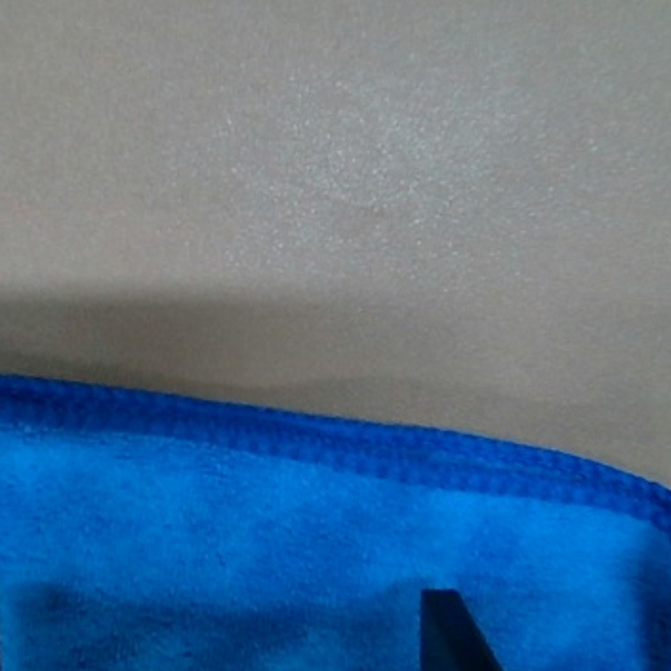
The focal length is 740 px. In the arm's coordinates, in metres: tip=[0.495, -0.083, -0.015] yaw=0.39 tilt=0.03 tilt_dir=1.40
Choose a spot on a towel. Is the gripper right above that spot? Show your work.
Towel: at (216, 548)
Spot straight below the gripper: (209, 608)
Error right in the image ≈ 0.001 m
Error up in the image ≈ 0.019 m
Image right, in the arm's axes = (cos(yaw), sin(yaw)) = (cos(0.39), sin(0.39)) = (0.925, 0.380)
Image up, in the arm's axes = (-sin(yaw), cos(yaw)) = (-0.380, 0.925)
Move = error right · image right + error up · image up = 0.001 · (0.925, 0.380) + 0.019 · (-0.380, 0.925) = (-0.006, 0.018) m
Goal = tip + move = (0.495, -0.083) + (-0.006, 0.018) = (0.489, -0.065) m
Distance to move = √((-0.006)² + 0.018²) = 0.019 m
Lined up (within 0.02 m)? 0.019 < 0.02, so yes
